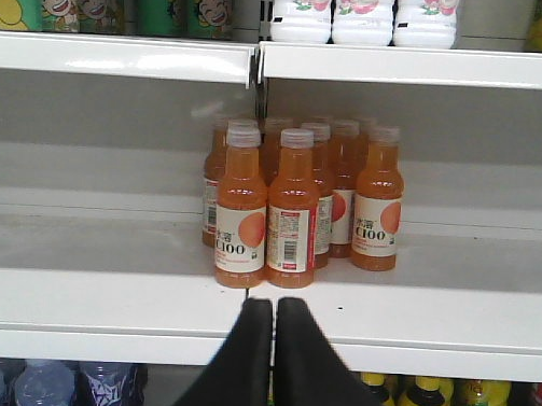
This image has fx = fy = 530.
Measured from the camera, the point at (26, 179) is 34.3 inches away.
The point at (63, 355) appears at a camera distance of 22.2 inches.
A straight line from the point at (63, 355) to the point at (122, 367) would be 8.2 inches long.
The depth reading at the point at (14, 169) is 34.2 inches.
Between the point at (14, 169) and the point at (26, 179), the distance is 0.9 inches.
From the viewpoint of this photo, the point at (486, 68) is 18.4 inches away.
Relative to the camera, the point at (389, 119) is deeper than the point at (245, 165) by 8.2 inches.
